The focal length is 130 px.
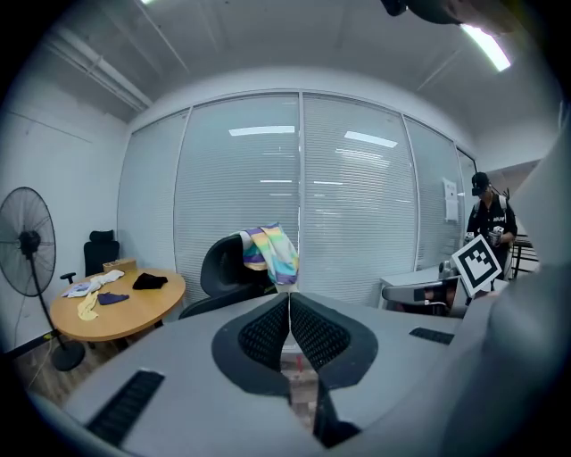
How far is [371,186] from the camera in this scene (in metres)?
0.94

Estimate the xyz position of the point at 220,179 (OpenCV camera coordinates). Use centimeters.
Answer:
(-50.4, -37.0, 93.6)

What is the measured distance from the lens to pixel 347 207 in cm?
94.1

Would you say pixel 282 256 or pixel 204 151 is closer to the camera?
pixel 282 256

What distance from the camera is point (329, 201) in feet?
3.09

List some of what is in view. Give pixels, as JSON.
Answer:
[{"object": "person", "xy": [490, 222]}]

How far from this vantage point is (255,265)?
13.16 inches

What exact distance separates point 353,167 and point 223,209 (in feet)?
3.43

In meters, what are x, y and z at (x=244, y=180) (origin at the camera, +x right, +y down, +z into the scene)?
(-0.316, -0.351, 0.939)

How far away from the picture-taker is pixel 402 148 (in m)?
0.92

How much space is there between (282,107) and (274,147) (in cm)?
42.1

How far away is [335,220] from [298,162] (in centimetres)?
50.6

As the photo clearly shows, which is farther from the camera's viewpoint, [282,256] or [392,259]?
[392,259]

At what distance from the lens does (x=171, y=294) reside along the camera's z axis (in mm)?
601

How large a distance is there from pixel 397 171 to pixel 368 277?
0.94 metres

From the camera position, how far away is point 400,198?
36.82 inches

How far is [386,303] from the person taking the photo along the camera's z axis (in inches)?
33.27
